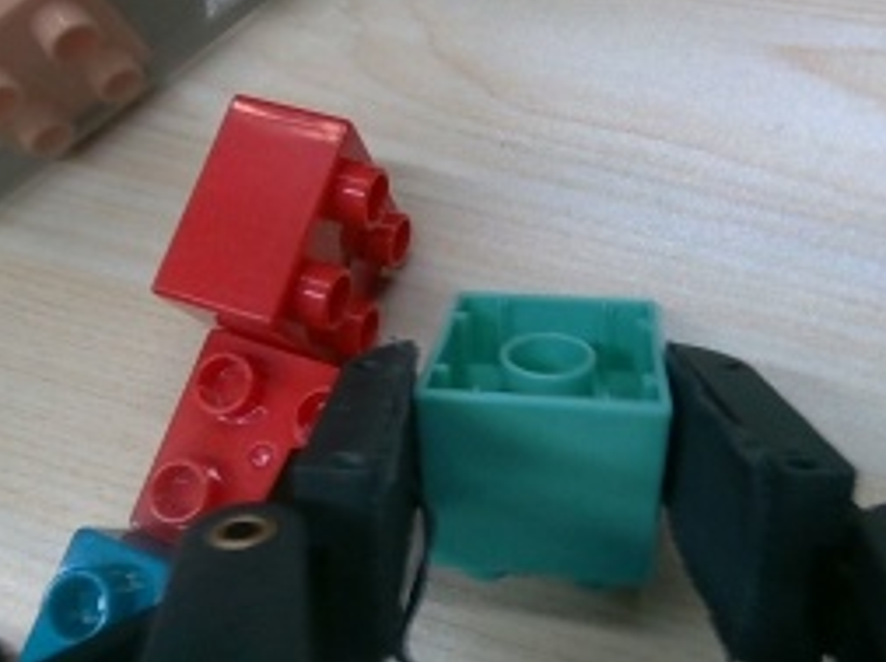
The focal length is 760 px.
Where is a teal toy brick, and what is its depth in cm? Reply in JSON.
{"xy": [541, 394], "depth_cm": 9.1}
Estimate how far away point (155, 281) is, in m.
0.104
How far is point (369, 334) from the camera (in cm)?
12.5
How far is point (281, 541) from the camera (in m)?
0.068
